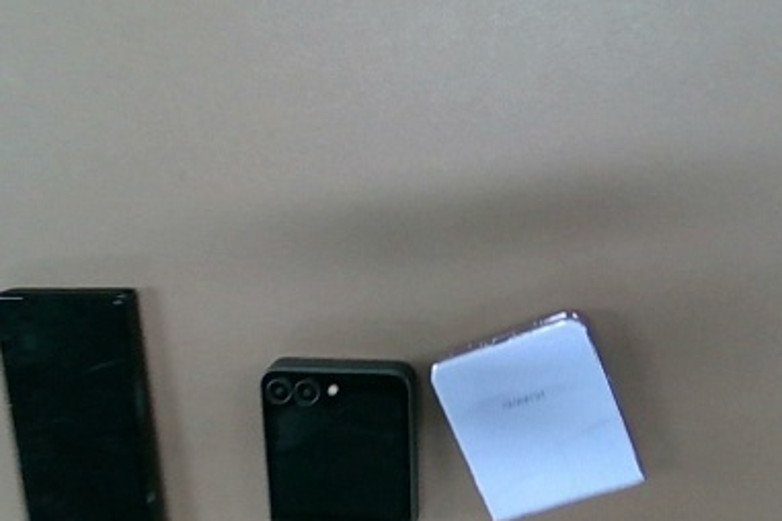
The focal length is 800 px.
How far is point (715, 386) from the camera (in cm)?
36.0
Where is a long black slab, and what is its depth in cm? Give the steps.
Pixel: (81, 429)
Edges: (15, 446), (155, 426)
Size in the image = √((155 − 15)² + (446 − 426)²) = 141 px
True size ≈ 7.3 cm
Depth = focal length × true size / size in the image = 800 × 7.3 / 141 = 41.4 cm
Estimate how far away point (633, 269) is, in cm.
35.1
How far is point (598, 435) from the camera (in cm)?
35.2
